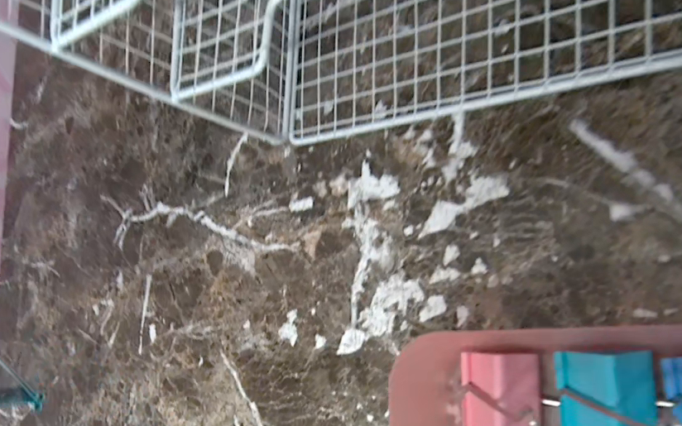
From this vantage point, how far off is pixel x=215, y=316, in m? 0.364 metres
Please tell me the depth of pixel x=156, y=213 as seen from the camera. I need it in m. 0.422 metres
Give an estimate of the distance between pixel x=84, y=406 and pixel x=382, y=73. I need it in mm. 349 millimetres
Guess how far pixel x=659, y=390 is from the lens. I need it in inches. 8.2 inches
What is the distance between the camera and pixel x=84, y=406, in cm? 44.4 centimetres
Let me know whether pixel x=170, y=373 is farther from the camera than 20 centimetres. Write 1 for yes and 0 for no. 1
